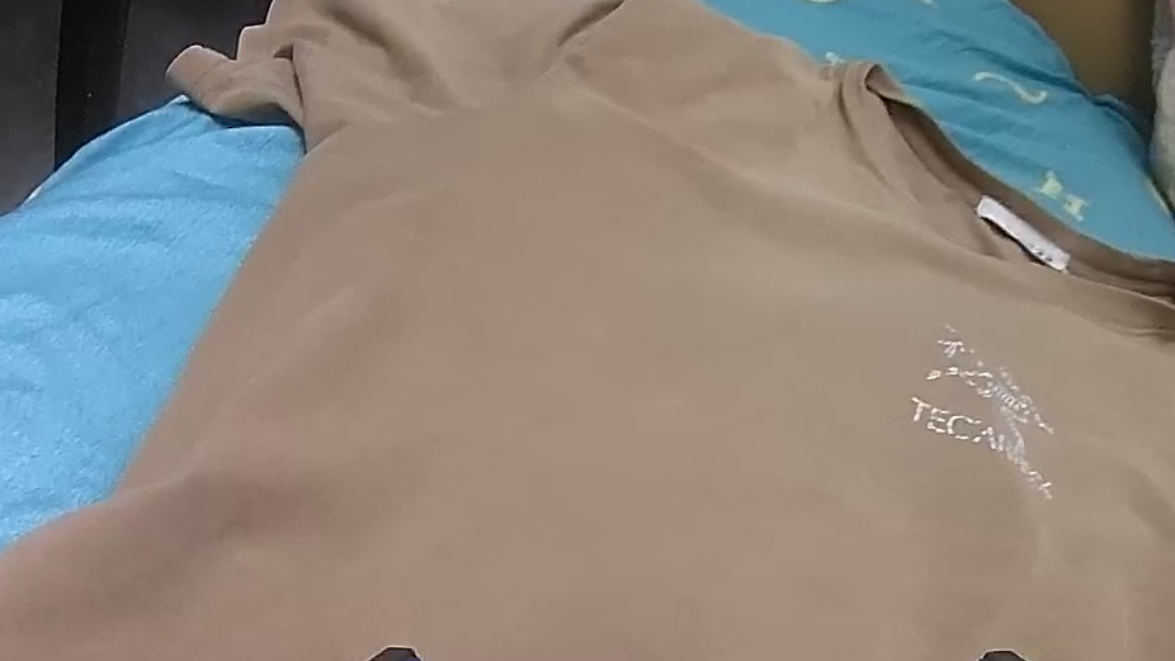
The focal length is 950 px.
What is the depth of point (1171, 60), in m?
0.699
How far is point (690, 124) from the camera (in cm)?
35.1
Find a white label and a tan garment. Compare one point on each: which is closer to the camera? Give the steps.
White label: pixel (994, 213), depth ≈ 45.7 cm
Tan garment: pixel (627, 368), depth ≈ 26.2 cm
Depths: 26.2 < 45.7
Closer: tan garment
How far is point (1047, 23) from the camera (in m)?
0.807
